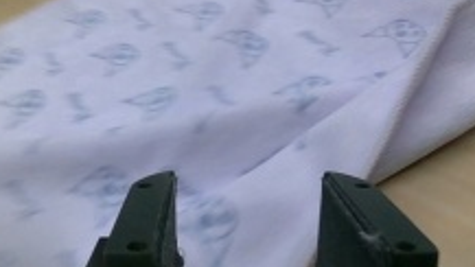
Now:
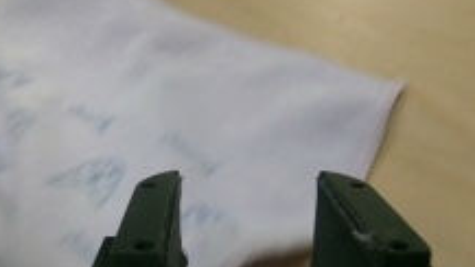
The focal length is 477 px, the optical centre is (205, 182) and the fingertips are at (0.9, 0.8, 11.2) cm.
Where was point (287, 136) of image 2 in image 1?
[304, 138]
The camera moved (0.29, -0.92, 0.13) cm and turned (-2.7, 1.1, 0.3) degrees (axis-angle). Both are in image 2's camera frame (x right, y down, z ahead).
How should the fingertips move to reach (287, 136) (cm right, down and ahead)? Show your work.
Match in image 1: (304, 138)
Lens distortion: small
With the camera's turn undone = (304, 138) rotated by (2.7, -1.1, -0.3) degrees = (295, 115)
Disparity in y = 115 − 136 = -21 px
Pixels from centre = 115 − 182 = -67 px
Depth = (focal length × move down − pixels from centre × move ahead) ÷ disparity = (477 × (-0.92) − (-67) × 0.13) ÷ (-21) = (-438.84 − (-8.71)) ÷ (-21) = -430.13 ÷ (-21) = 20.5 cm
Right of the camera = (x − centre x) × depth ÷ focal length = (287 − 205) × 20.5 ÷ 477 = 3.5 cm
Down from the camera = (y − centre y) × depth ÷ focal length = (136 − 182) × 20.5 ÷ 477 = -2.0 cm
Offset = (right, down, depth) − fingertips = (3.5, -2.0, 20.5) − (0.9, 0.8, 11.2) = (2.6, -2.8, 9.3) cm
Between the fingers? no
